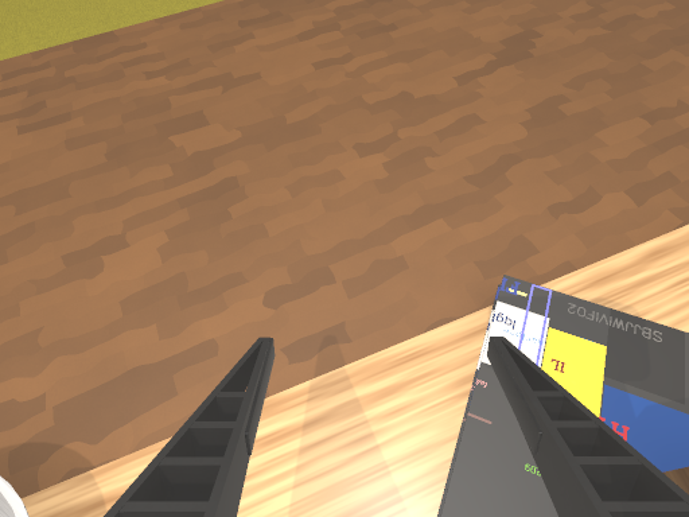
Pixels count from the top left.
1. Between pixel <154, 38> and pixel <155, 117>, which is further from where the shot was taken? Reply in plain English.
Pixel <154, 38> is more distant.
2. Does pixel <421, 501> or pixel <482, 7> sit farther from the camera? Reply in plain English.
It would be pixel <482, 7>.
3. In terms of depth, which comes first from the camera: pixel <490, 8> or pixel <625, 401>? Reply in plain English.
The nearer one is pixel <625, 401>.
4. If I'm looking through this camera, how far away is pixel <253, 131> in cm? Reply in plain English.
Looks like 26.5 centimetres.
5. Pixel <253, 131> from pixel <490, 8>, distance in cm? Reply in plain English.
~21.6 centimetres
